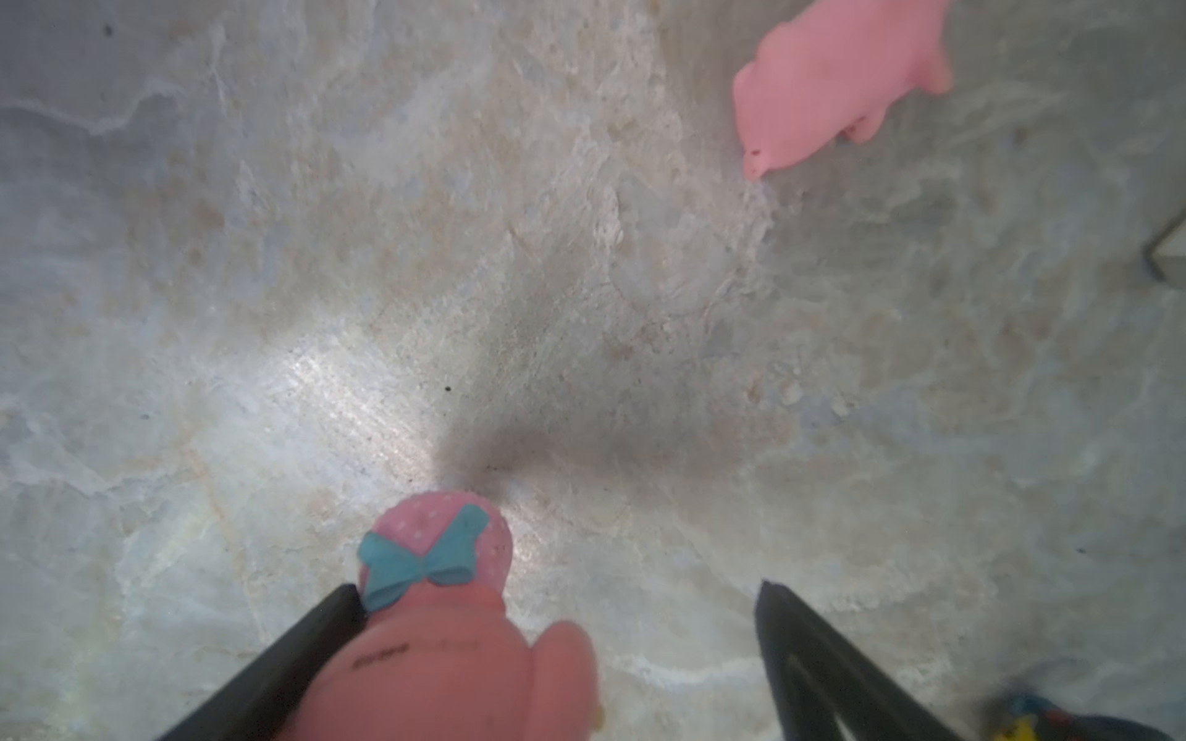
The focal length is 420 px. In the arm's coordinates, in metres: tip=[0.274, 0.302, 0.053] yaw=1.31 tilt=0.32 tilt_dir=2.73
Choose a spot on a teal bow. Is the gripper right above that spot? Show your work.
Teal bow: at (456, 559)
Where the gripper would land: (569, 607)
Error right in the picture ≈ -0.025 m
Error up in the picture ≈ 0.015 m
Picture right, in the arm's axes = (cos(yaw), sin(yaw)) = (cos(1.31), sin(1.31)) = (0.258, 0.966)
Picture up, in the arm's axes = (-sin(yaw), cos(yaw)) = (-0.966, 0.258)
Move = error right · picture right + error up · picture up = -0.025 · (0.258, 0.966) + 0.015 · (-0.966, 0.258) = (-0.021, -0.020) m
New position = tip + move = (0.274, 0.302) + (-0.021, -0.020) = (0.253, 0.282) m
Distance to move = √((-0.021)² + (-0.020)²) = 0.029 m
Lined up (within 0.02 m)? 0.029 ≥ 0.02, so no
